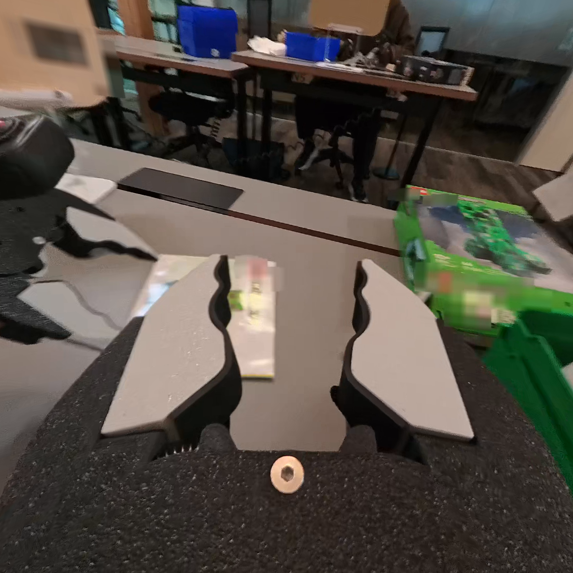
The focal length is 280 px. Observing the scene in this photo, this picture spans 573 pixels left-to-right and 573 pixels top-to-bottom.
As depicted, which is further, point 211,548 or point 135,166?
point 135,166

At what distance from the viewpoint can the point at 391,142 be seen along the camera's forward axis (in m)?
3.41

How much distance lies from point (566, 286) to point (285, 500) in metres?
0.48

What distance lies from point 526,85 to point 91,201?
13.720ft

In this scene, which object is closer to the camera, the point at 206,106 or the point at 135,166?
the point at 135,166

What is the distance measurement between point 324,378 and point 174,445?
10.77 inches

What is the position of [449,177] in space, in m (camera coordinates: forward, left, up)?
(2.771, -1.635, 1.097)

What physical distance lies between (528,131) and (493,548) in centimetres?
450.6

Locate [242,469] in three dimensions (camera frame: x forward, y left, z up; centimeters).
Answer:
(5.1, 0.8, -3.2)

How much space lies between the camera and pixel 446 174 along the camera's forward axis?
2811mm

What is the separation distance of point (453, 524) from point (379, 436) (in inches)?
0.93

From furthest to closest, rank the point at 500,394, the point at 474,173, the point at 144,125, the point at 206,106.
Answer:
the point at 474,173, the point at 144,125, the point at 206,106, the point at 500,394

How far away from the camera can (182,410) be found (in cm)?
6.4

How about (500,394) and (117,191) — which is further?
(117,191)

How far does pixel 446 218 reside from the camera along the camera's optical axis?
0.46m

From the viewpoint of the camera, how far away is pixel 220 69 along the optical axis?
146.9 centimetres

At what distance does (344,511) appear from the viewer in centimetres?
4.6

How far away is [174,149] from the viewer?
229.4cm

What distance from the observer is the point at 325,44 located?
1.49 metres

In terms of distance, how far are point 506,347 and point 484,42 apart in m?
3.90

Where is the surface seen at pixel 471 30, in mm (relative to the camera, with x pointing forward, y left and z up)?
(2675, -1815, 2518)

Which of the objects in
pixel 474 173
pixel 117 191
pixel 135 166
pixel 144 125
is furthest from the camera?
pixel 474 173

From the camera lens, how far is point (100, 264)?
41.7cm
